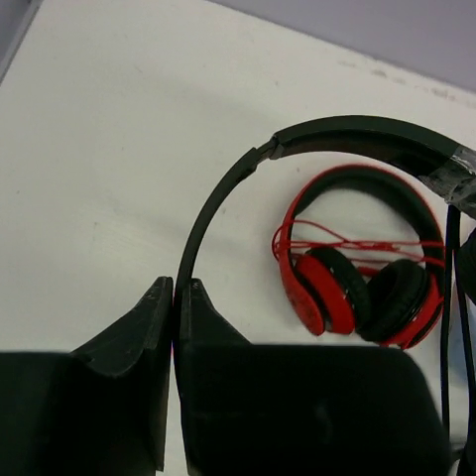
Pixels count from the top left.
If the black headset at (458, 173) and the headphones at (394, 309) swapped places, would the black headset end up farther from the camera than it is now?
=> yes
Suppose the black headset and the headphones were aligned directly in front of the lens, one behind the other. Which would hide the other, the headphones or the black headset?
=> the black headset
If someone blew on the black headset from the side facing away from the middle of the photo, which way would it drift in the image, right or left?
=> left
